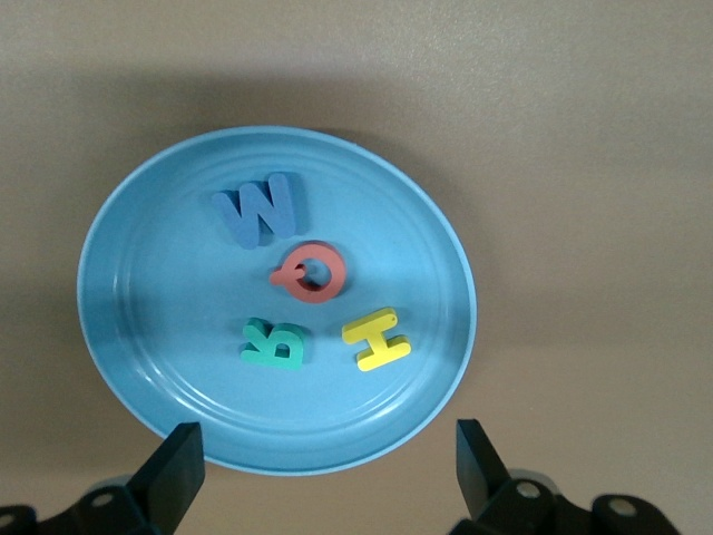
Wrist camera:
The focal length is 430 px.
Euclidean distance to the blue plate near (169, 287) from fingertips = 12.1 cm.
